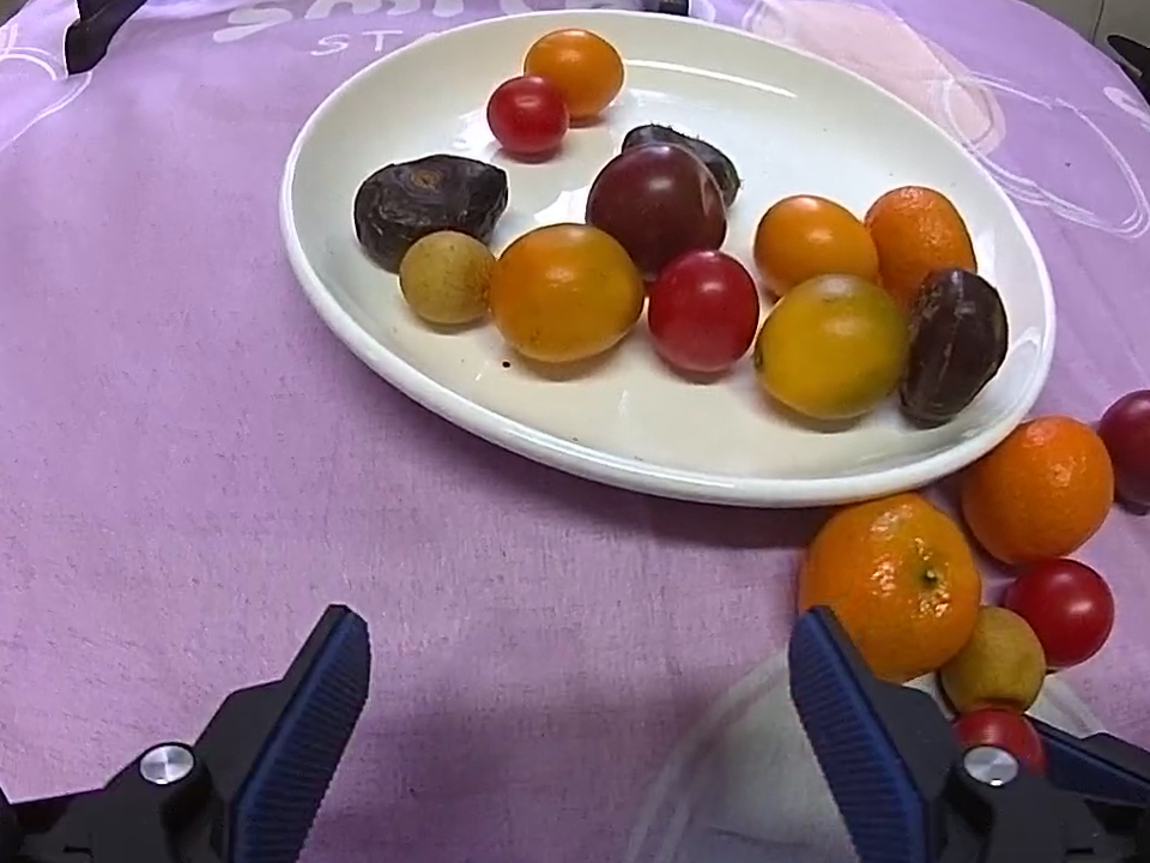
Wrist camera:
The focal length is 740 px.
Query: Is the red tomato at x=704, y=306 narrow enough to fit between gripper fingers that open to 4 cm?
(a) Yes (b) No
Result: a
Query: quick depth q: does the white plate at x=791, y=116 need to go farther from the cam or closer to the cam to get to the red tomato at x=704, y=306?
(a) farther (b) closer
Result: b
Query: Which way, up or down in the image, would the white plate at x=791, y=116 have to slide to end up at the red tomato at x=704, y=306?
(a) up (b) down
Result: b
